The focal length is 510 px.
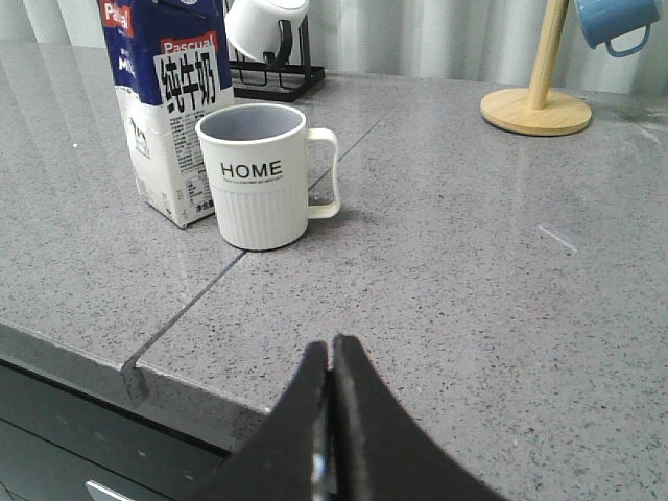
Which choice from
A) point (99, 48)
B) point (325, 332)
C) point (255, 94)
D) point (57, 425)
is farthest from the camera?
point (99, 48)

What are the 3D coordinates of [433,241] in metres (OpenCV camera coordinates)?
(0.084, 0.003, 0.419)

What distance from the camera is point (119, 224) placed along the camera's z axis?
0.460 metres

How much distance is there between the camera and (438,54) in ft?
2.522

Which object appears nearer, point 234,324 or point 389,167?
point 234,324

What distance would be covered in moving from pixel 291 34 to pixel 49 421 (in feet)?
1.628

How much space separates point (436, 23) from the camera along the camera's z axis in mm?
746

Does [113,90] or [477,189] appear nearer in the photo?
[477,189]

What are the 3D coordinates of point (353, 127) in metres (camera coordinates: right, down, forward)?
(0.027, -0.135, 0.627)

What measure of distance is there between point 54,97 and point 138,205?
15.74 inches

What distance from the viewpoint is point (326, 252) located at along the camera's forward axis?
412 mm

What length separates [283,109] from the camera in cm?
41.4

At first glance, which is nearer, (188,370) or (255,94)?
(188,370)

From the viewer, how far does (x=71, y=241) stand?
440 mm

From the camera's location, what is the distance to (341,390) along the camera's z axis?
91 mm

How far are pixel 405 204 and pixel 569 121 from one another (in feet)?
0.841

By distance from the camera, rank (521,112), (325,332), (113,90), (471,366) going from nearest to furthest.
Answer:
(471,366), (325,332), (521,112), (113,90)

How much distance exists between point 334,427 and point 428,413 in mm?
204

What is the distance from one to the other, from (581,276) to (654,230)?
9.8cm

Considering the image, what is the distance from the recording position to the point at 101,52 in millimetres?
985

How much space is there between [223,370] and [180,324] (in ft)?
0.184

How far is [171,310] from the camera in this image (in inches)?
14.20

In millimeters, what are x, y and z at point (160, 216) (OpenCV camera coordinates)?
(-155, -20, 470)
